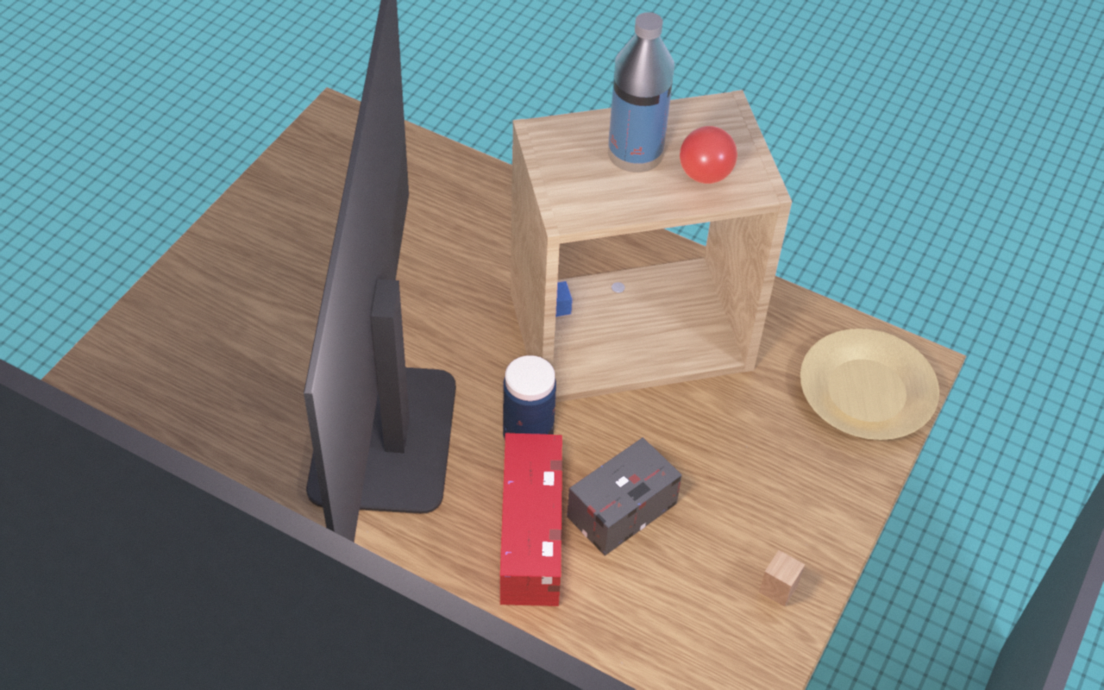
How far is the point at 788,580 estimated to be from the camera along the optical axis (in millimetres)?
1743

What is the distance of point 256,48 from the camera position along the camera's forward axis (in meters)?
3.351

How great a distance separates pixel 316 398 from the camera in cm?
134.3

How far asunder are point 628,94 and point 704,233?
4.564ft

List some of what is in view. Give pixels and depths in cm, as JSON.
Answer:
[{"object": "box", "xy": [531, 520], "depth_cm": 175.7}, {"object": "monitor", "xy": [373, 330], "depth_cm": 169.2}]

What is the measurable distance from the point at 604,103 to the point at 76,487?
2.108 metres

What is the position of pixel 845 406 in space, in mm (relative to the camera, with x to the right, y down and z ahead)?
(385, 81, 1958)

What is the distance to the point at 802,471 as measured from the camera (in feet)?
6.226

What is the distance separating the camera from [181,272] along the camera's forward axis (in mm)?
2070

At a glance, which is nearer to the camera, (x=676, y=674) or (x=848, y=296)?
(x=676, y=674)

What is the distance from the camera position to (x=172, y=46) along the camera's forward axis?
10.983ft

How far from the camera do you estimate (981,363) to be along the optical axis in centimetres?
285.8

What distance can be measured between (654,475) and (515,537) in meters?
0.190

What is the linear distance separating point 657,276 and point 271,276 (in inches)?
21.10

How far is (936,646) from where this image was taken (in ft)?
8.147

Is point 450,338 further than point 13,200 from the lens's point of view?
No

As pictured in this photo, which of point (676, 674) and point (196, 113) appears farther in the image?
point (196, 113)

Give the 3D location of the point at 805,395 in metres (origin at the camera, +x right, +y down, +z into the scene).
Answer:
(0.330, 0.066, 1.947)
